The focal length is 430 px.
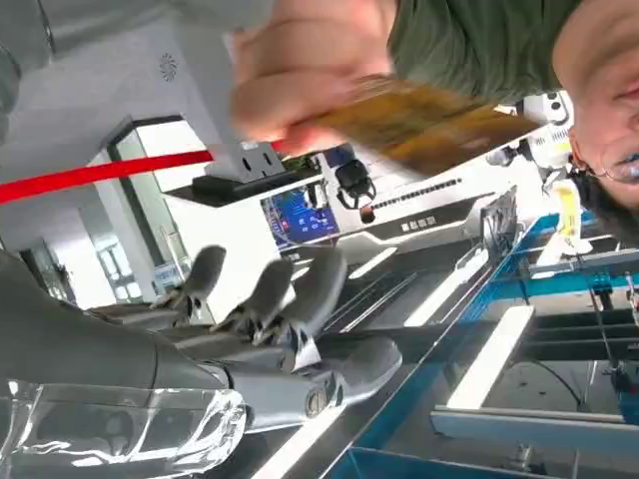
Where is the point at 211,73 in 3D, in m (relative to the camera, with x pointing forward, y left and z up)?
(1.439, 0.366, 0.560)

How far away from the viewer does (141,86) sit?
275.8 centimetres

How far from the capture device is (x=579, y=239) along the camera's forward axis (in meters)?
1.767

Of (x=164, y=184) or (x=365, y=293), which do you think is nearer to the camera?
(x=164, y=184)

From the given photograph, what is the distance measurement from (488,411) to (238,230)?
2369 mm

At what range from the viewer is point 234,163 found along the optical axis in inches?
55.33

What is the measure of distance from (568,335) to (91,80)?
3630 millimetres

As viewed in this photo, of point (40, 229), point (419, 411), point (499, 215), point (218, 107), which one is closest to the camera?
point (218, 107)

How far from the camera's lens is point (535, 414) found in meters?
2.303

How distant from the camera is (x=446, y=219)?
6860 mm

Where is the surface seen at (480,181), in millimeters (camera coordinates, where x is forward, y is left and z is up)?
(6354, -2292, 834)

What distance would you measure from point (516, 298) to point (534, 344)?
4.194 ft

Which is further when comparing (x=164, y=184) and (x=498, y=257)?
(x=498, y=257)

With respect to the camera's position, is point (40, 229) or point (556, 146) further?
point (40, 229)

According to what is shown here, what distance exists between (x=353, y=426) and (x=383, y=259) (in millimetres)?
4388

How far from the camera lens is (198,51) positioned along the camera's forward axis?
4.684ft

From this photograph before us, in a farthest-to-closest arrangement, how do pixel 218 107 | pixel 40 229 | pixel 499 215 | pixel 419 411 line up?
pixel 499 215, pixel 40 229, pixel 419 411, pixel 218 107

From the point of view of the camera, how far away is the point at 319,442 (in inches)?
117.21

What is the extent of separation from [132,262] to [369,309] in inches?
119.89

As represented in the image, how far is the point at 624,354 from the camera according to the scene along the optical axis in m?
1.921

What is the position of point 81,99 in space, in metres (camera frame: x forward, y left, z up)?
(2.564, 1.465, 0.864)

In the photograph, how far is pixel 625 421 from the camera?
1.885 meters

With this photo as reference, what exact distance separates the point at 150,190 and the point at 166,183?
0.621 ft
